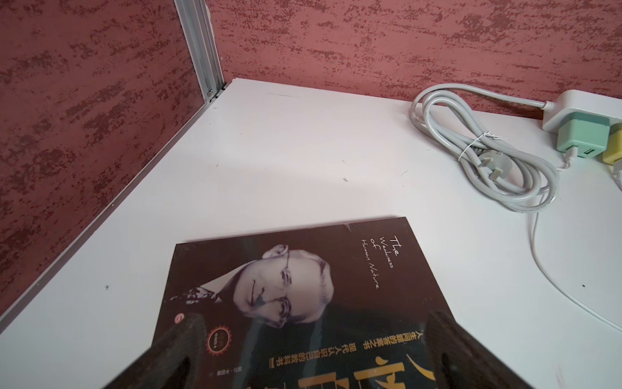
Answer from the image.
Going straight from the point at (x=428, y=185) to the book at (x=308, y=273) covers 0.18 metres.
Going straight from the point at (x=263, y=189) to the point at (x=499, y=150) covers 0.27 metres.
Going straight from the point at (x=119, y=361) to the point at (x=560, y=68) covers 0.59 metres.
